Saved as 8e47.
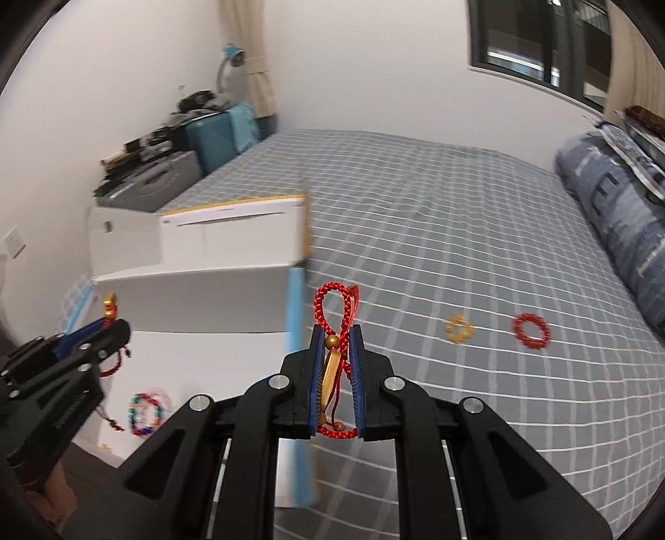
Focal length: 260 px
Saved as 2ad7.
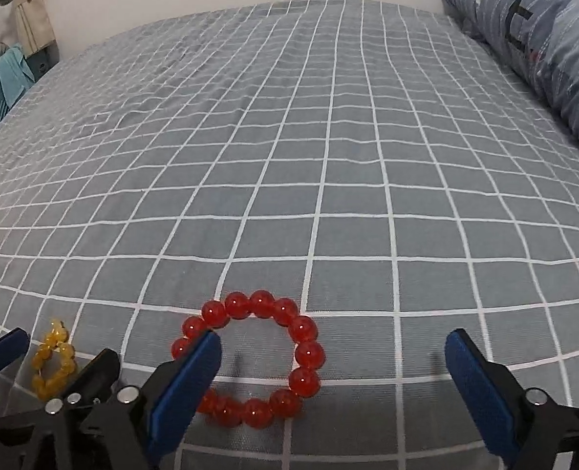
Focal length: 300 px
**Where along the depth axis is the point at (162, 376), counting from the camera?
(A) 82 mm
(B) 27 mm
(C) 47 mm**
(A)

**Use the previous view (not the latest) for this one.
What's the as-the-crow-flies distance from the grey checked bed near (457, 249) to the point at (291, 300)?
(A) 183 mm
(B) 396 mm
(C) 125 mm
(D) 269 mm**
(B)

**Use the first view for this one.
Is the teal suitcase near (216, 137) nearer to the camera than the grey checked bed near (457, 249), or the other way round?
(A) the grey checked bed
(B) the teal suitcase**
(A)

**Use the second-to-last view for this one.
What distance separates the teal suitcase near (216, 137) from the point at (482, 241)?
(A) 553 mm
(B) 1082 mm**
(B)

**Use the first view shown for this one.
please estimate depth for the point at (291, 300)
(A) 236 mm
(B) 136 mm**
(A)

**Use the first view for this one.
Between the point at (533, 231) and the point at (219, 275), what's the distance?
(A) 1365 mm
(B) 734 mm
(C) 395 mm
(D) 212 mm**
(B)

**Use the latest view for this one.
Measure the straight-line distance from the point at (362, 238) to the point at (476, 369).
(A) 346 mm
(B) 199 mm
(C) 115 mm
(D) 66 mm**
(C)

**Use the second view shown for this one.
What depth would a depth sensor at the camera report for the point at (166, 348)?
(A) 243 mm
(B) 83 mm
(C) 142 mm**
(C)

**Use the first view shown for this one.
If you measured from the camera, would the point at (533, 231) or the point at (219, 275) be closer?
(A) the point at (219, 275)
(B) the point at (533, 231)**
(A)

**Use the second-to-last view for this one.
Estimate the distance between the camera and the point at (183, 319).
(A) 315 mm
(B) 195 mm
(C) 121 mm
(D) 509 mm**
(A)

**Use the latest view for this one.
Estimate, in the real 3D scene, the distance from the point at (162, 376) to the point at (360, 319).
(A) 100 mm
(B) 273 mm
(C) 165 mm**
(A)

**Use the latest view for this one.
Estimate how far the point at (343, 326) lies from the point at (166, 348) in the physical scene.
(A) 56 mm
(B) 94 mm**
(B)

